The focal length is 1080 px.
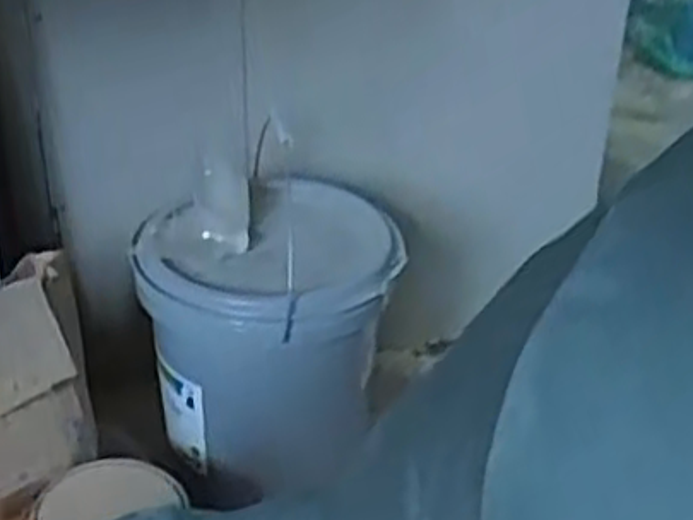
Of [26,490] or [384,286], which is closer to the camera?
[26,490]

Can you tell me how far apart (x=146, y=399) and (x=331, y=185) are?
1.255 ft

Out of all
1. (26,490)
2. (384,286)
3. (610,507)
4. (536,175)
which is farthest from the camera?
(536,175)

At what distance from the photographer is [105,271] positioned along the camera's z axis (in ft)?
4.631

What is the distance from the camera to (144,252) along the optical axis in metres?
1.286

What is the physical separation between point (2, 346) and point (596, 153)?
3.844 ft

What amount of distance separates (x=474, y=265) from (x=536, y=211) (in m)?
0.152

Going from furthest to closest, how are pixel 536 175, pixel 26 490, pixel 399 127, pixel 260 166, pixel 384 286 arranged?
pixel 536 175
pixel 399 127
pixel 260 166
pixel 384 286
pixel 26 490

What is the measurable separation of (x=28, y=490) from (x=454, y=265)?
874mm

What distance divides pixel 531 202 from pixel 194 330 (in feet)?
2.656

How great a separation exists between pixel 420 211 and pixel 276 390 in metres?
0.561

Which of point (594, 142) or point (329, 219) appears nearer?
point (329, 219)

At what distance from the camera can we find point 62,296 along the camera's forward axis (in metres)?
1.258

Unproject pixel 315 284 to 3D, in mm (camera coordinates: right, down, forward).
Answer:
(-35, 28, 1244)

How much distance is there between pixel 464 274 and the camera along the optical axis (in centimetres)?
185.3

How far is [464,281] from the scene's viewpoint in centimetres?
186.1

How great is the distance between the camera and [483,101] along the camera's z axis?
173.4 centimetres

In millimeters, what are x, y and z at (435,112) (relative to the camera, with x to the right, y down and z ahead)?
(134, -224, 1672)

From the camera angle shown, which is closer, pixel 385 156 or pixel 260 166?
pixel 260 166

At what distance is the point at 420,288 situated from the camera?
5.897ft

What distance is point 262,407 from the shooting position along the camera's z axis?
126.4cm

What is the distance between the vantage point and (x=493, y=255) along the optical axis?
74.35 inches

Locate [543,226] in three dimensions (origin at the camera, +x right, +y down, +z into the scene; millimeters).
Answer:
(344, -57, 1935)
